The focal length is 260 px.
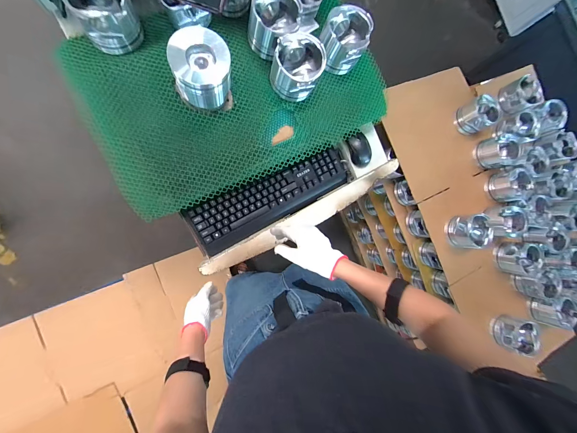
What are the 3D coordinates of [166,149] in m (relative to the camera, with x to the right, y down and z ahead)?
(-0.267, -0.146, 0.569)

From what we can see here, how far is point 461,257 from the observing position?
1.008 meters

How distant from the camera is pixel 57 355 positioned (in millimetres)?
1037

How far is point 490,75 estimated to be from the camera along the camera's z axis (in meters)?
1.182

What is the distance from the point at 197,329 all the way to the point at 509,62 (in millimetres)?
1564

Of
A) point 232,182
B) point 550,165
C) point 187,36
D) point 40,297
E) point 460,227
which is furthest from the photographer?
point 40,297

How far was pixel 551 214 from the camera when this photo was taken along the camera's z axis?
3.142ft

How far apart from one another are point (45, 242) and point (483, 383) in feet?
5.404

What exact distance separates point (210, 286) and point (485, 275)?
102.5cm

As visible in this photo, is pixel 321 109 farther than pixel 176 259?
No

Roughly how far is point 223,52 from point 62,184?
48.52 inches

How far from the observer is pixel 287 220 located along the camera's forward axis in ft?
2.345

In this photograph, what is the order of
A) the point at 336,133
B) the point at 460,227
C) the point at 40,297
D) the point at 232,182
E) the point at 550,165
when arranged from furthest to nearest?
the point at 40,297 → the point at 550,165 → the point at 460,227 → the point at 336,133 → the point at 232,182

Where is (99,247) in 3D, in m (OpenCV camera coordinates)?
(-0.974, 0.160, 1.347)

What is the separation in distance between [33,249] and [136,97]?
3.711 ft

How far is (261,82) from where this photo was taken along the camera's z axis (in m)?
0.624

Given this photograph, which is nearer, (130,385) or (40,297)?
(130,385)

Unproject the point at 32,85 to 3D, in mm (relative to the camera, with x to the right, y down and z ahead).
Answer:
(-1143, -583, 1160)

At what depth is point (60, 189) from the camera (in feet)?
4.085

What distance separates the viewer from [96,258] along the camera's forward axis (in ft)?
4.410

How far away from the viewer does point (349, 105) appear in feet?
2.242

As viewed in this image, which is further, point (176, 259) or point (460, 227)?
point (176, 259)

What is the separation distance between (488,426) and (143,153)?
65.3 centimetres
